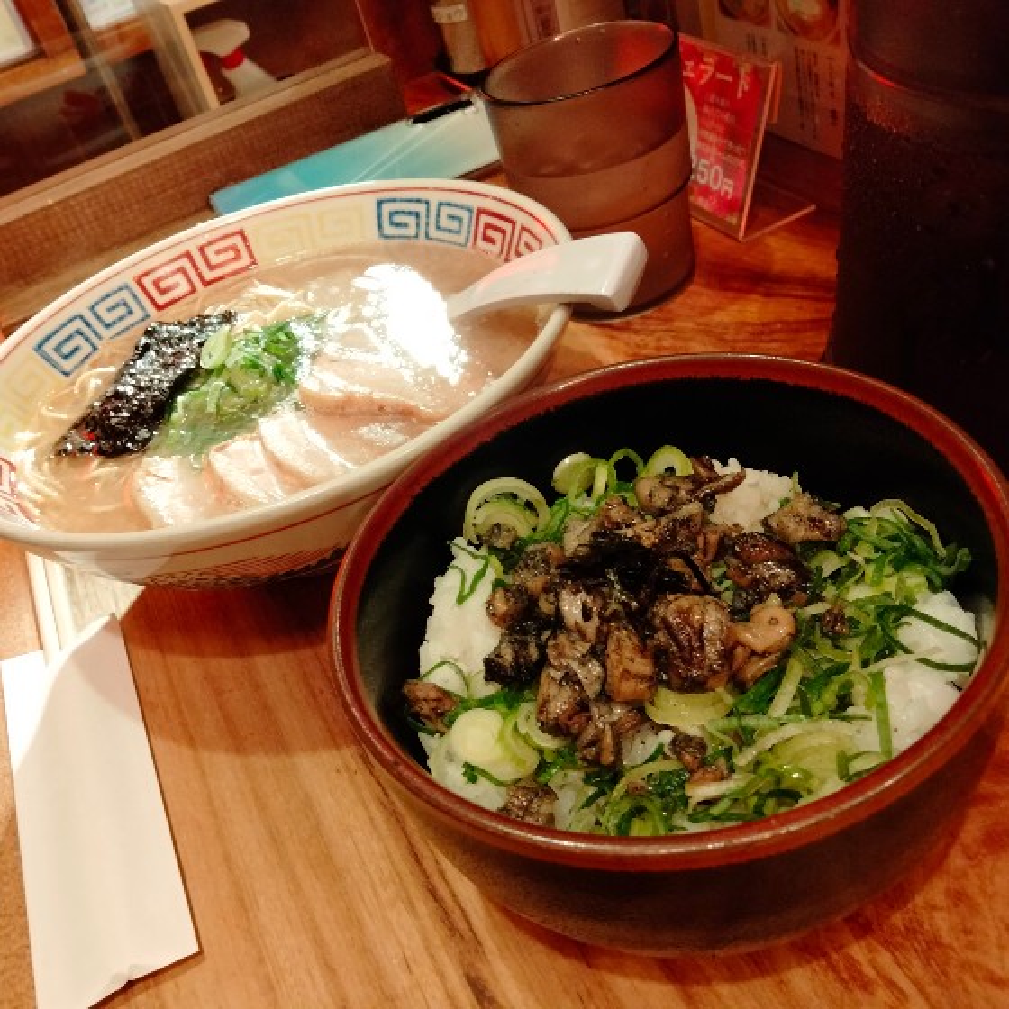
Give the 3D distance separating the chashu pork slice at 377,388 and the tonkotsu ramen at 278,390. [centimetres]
5.2 centimetres
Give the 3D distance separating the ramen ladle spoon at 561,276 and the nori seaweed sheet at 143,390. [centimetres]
17.6 centimetres
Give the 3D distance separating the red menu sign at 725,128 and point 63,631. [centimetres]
32.7 centimetres
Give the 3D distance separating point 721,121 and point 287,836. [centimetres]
33.9 centimetres
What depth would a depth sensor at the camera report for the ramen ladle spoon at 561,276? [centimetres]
49.1 centimetres
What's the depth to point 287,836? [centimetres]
45.6 centimetres
